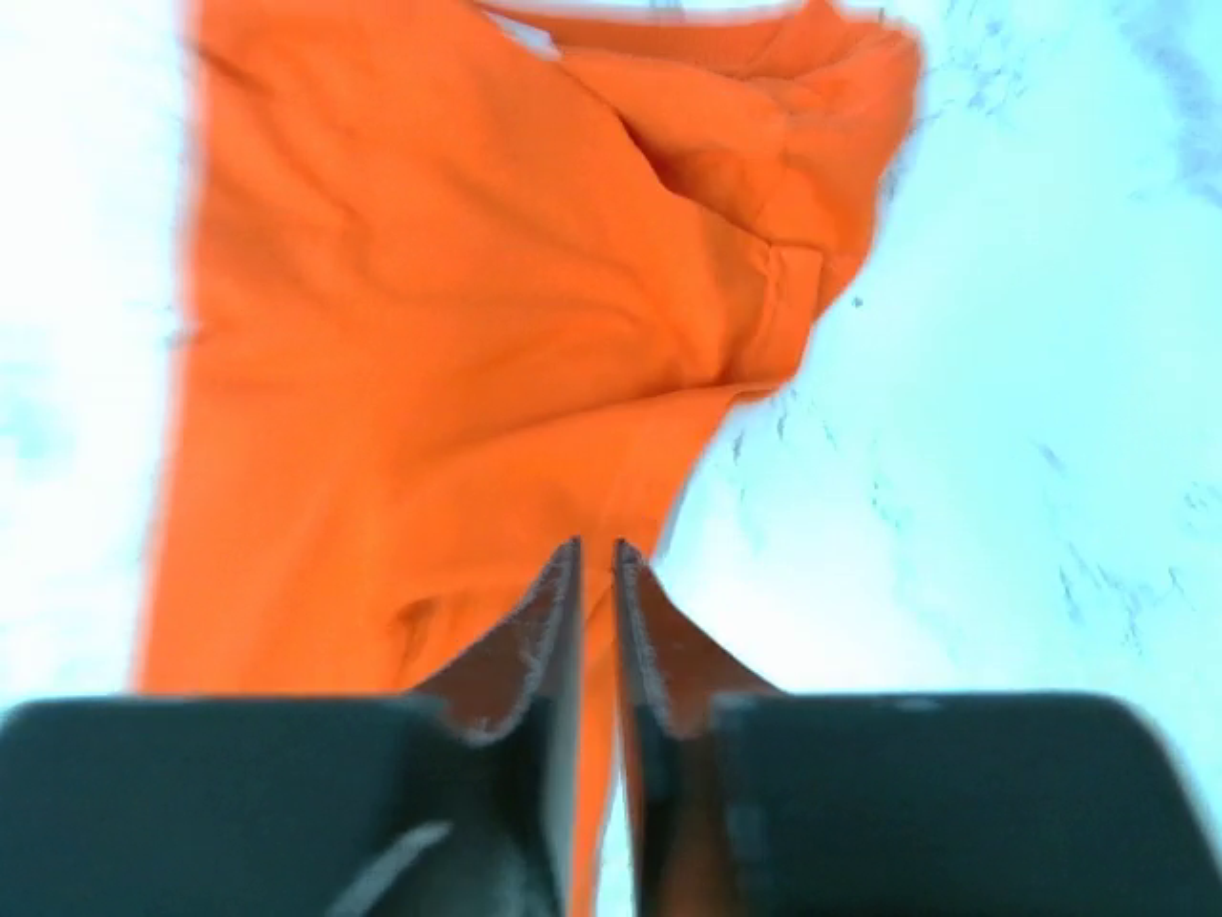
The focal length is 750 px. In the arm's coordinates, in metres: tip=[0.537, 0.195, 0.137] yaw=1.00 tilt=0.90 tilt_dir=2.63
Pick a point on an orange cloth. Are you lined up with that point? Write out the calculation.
Orange cloth: pixel (493, 276)
Spot straight below the gripper: (622, 533)
Gap right in the image ~ -0.045 m
Gap up in the image ~ 0.091 m
Image right, in the arm's axes = (cos(yaw), sin(yaw)) = (cos(1.00), sin(1.00)) = (0.540, 0.841)
Image up, in the arm's axes = (-sin(yaw), cos(yaw)) = (-0.841, 0.540)
Move = gap right * image right + gap up * image up = -0.045 * (0.540, 0.841) + 0.091 * (-0.841, 0.540) = (-0.101, 0.011) m
Target = tip + move = (0.537, 0.195) + (-0.101, 0.011) = (0.436, 0.206) m
Distance to move = sqrt((-0.101)**2 + 0.011**2) = 0.102 m
Lined up (within 0.02 m)? 0.102 >= 0.02, so no
